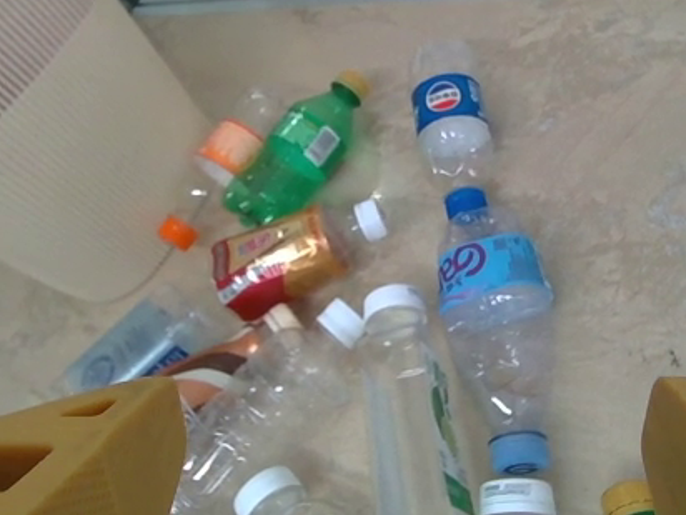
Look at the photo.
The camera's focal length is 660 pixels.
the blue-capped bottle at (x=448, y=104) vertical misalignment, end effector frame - 10.5 centimeters down
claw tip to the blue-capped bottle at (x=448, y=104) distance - 41.1 centimeters
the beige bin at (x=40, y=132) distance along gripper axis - 34.8 centimeters
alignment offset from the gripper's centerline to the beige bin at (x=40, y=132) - 26.3 centimeters to the left, then 10.9 centimeters down
